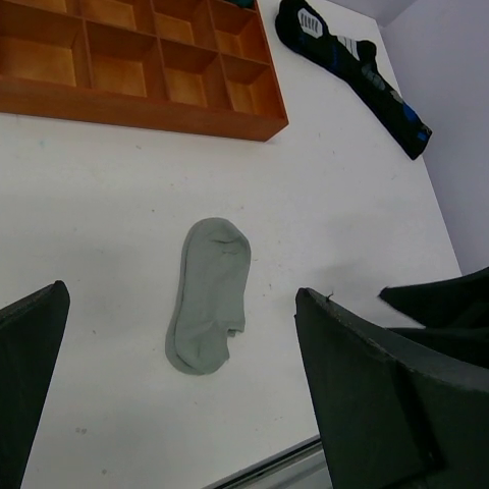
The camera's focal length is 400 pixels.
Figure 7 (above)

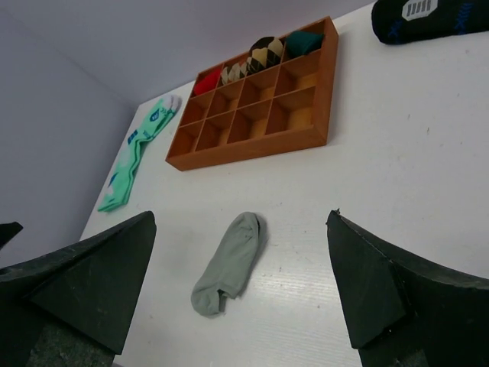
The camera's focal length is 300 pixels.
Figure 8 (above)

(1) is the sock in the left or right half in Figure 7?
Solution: right
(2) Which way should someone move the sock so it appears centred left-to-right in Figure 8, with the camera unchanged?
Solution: right
